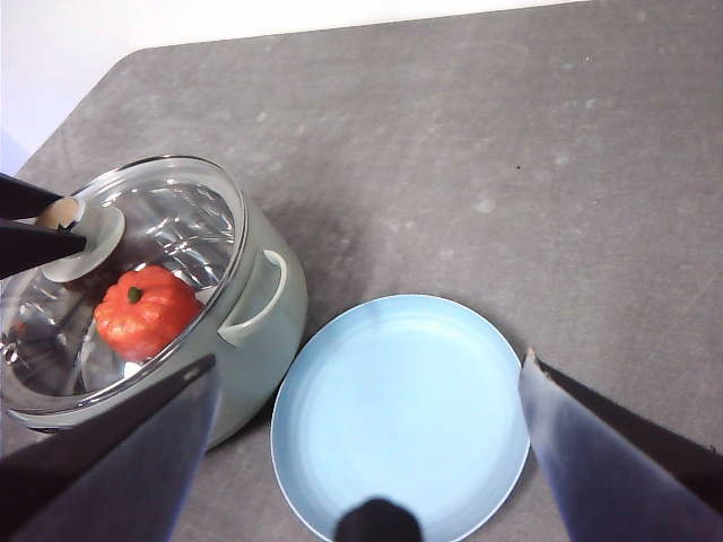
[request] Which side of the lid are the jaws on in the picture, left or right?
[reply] right
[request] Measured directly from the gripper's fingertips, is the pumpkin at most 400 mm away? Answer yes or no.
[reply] yes
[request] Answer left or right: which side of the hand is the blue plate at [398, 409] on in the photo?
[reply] right
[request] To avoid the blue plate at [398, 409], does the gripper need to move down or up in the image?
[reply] up
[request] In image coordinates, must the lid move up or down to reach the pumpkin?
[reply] down
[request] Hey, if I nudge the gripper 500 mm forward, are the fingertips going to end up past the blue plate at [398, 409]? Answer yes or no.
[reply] yes
